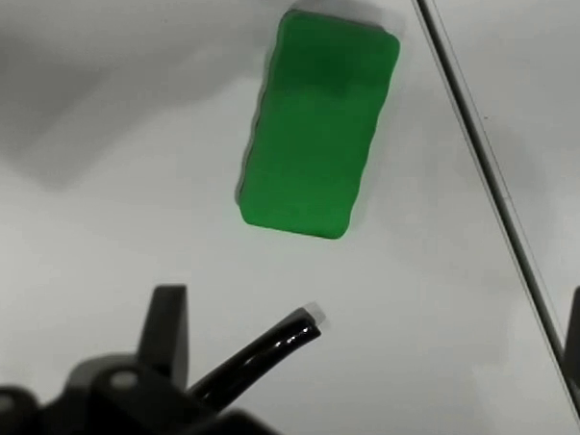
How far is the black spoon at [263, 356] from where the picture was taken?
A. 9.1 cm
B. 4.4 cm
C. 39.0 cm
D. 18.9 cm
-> C. 39.0 cm
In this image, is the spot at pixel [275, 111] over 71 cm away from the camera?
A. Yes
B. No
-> B. No
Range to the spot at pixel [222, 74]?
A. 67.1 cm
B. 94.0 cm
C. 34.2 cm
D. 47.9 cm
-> C. 34.2 cm
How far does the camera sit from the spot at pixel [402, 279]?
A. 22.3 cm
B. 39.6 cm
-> B. 39.6 cm
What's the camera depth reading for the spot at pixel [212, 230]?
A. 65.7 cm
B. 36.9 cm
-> B. 36.9 cm
